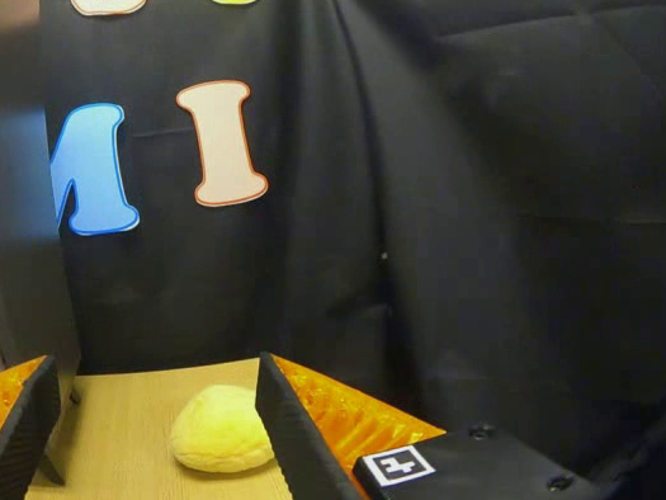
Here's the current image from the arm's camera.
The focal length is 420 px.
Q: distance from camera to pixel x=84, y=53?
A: 69.3 centimetres
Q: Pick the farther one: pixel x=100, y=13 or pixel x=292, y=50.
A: Pixel x=292, y=50
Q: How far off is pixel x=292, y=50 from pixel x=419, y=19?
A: 34.7 centimetres
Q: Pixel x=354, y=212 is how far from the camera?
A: 98.5 centimetres
